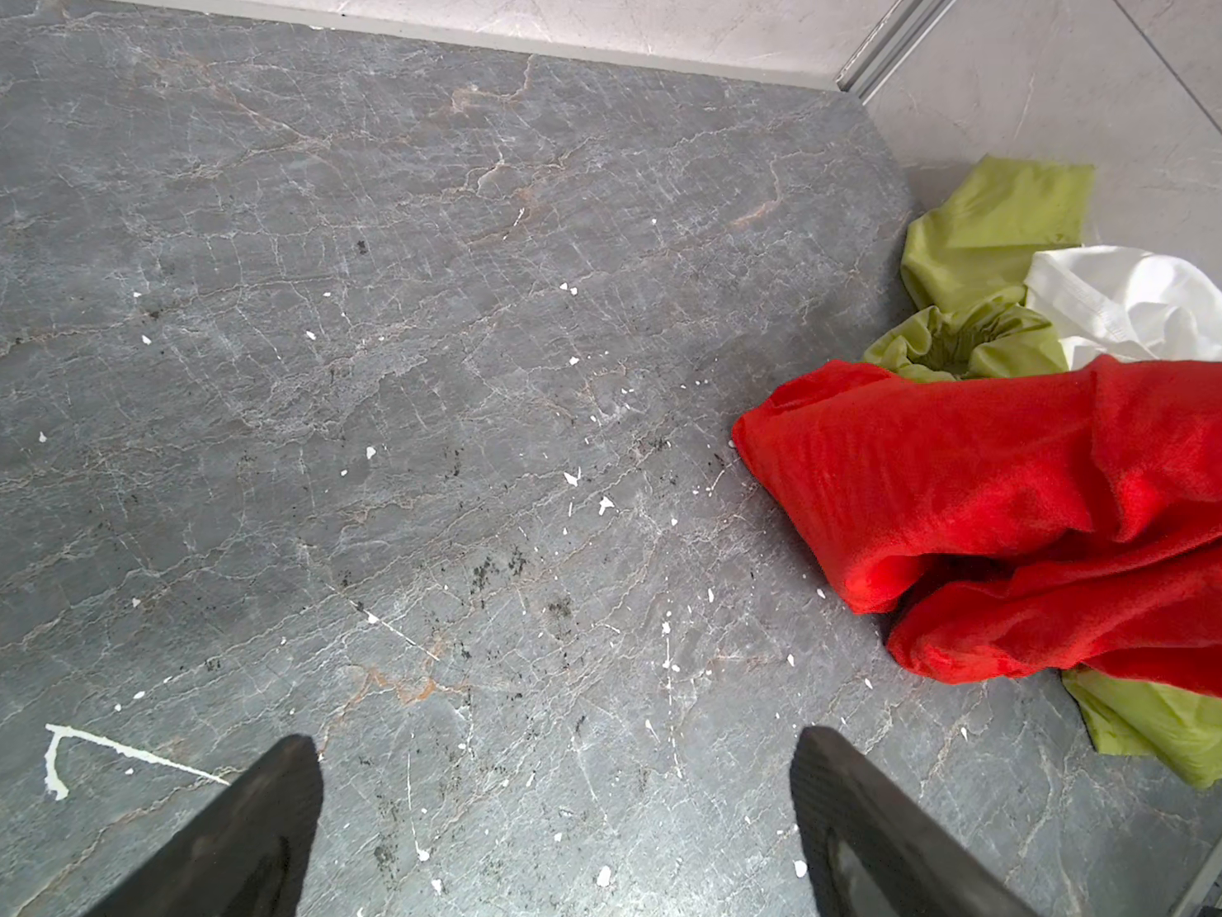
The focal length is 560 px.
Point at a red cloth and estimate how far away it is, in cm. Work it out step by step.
Pixel: (1054, 499)
Opposite edges: (1039, 671), (1049, 375)
Apparent size = √((1049 − 1039)² + (671 − 375)²) = 296 px
Real size ≈ 13.4 cm
Depth = focal length × real size ÷ apparent size = 560 × 13.4 ÷ 296 = 25.4 cm
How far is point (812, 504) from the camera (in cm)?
32.8
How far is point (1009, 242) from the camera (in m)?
0.512
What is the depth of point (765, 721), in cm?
31.3
